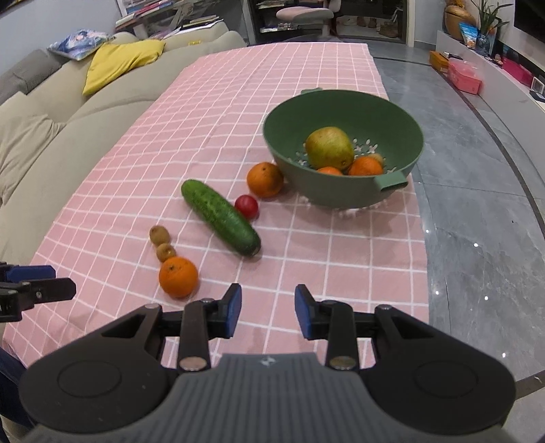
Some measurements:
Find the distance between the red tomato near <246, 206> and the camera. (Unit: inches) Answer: 12.0
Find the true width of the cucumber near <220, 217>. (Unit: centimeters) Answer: 3.6
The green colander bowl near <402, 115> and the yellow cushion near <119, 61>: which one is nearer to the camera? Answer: green colander bowl
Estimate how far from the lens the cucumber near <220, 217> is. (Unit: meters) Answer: 0.280
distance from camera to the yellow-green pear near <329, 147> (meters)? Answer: 0.293
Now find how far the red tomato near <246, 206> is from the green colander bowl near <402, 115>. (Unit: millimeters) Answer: 241
